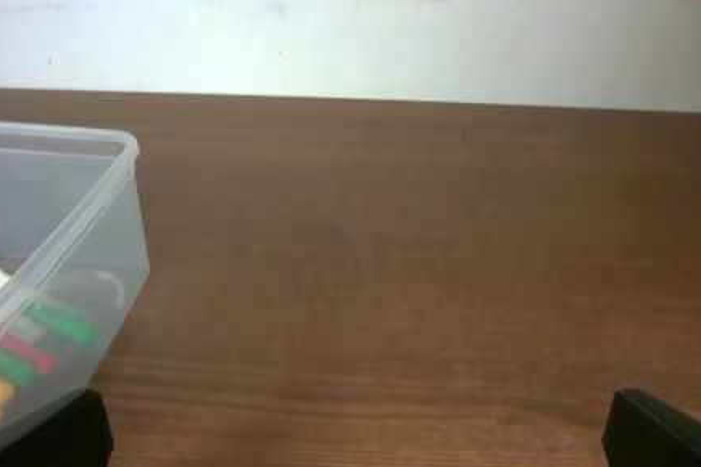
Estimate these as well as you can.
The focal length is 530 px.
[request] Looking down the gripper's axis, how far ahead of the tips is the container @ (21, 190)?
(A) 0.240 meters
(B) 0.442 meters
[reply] A
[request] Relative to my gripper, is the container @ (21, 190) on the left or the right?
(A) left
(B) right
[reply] A
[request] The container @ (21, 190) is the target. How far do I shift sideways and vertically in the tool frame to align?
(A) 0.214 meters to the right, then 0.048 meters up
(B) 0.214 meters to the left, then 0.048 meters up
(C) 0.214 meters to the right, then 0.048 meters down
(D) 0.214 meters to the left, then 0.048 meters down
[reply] D
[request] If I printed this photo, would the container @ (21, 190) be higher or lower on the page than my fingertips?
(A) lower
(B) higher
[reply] B
